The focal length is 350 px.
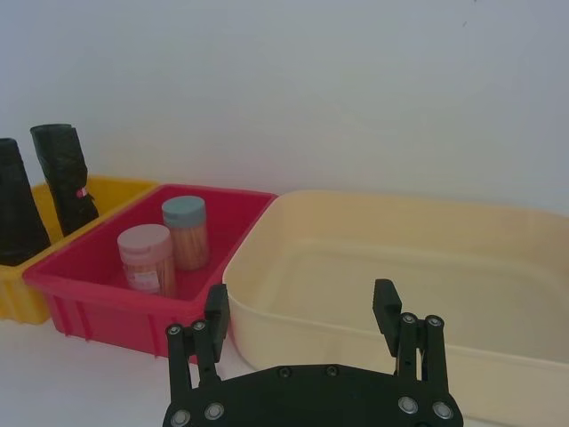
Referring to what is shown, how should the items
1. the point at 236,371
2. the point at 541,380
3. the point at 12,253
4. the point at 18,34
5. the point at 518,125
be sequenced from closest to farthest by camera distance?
the point at 541,380 → the point at 236,371 → the point at 12,253 → the point at 518,125 → the point at 18,34

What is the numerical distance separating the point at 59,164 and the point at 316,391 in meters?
0.449

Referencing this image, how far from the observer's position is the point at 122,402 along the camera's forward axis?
10.87 inches

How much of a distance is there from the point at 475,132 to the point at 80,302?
484 mm

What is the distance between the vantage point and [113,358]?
0.316 m

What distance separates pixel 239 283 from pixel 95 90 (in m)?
0.432

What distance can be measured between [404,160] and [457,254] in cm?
14.5

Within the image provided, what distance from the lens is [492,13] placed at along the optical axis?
39.4cm

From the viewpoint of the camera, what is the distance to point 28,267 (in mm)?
321

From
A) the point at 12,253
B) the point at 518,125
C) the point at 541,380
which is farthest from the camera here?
the point at 518,125

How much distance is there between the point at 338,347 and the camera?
24.6 centimetres

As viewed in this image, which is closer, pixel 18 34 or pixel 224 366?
pixel 224 366

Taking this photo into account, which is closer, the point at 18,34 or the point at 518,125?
the point at 518,125

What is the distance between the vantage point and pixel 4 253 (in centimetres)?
37.0

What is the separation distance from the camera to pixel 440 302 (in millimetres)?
385

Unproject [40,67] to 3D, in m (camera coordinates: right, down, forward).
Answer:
(-0.397, -0.237, 0.565)

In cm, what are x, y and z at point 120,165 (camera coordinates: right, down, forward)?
(-28.5, -8.1, 60.6)

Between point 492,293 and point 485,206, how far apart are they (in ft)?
0.362

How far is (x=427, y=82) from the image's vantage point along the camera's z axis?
438 mm

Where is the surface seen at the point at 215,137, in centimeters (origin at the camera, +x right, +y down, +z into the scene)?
(-10.7, -11.6, 54.1)

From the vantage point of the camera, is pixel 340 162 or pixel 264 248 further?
pixel 340 162

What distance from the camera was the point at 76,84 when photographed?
22.09 inches

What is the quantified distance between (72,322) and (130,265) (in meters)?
0.074
